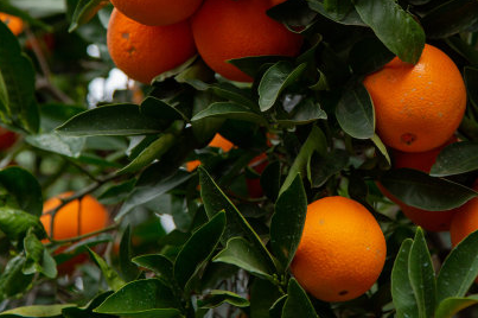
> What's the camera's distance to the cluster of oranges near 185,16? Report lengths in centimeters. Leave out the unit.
85.6
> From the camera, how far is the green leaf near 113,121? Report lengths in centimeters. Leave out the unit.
86.1
